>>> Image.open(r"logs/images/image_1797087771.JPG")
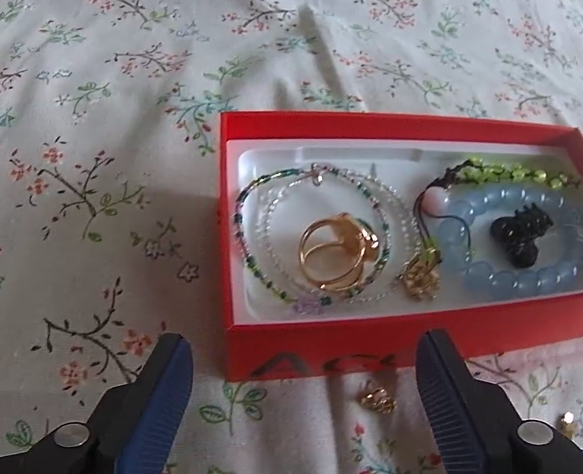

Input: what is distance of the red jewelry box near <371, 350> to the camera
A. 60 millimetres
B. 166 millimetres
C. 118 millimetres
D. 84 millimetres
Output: B
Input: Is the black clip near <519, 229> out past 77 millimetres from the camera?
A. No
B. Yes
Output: B
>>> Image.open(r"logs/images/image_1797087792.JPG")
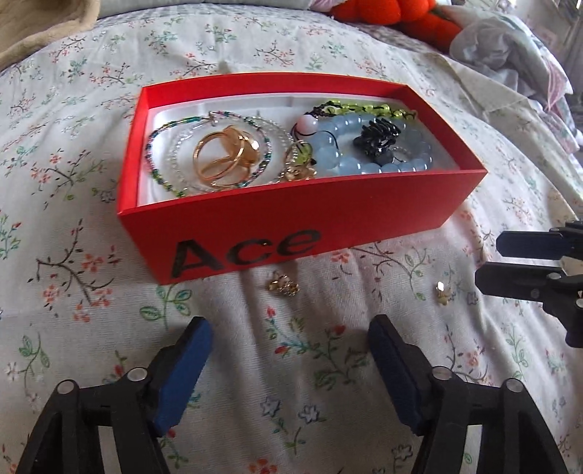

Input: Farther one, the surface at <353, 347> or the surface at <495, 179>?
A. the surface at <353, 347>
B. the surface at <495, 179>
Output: B
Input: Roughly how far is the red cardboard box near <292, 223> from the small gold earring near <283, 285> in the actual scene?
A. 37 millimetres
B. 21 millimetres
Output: A
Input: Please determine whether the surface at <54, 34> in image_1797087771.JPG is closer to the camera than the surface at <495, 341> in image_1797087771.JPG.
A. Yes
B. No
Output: B
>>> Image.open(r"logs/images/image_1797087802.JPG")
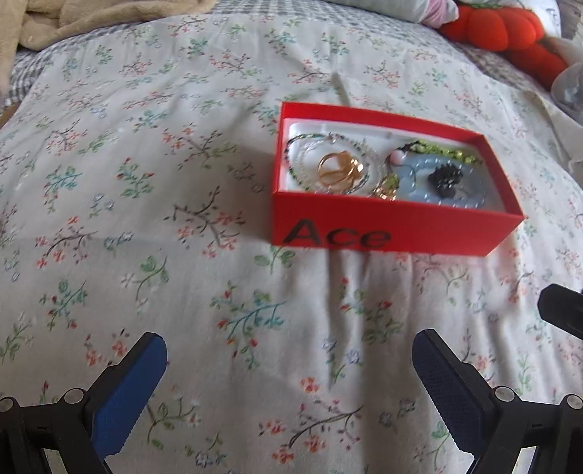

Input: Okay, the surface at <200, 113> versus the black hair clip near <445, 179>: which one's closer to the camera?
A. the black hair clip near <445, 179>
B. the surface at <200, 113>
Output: A
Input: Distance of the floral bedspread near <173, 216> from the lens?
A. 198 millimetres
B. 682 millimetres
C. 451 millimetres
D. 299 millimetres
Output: A
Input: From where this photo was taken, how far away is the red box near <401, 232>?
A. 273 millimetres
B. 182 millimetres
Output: B
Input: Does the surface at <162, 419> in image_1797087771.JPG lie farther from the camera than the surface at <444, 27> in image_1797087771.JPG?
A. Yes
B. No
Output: B
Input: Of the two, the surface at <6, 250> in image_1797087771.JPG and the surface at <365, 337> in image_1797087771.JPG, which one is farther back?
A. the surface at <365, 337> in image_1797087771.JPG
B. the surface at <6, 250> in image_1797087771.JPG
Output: B
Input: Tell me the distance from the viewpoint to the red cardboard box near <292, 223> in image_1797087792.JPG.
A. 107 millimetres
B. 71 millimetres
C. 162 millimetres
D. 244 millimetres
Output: A
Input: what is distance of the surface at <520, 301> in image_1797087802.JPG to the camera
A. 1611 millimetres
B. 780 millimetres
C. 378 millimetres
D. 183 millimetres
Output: D
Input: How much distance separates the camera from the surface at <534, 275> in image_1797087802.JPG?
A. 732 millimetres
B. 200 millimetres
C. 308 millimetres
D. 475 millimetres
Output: B
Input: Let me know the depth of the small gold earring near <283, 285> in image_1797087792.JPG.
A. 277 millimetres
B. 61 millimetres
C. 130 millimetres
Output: C
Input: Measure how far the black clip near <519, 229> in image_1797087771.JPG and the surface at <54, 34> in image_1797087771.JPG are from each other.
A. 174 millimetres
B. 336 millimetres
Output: B
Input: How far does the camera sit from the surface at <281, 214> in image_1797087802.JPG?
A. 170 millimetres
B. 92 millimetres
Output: A
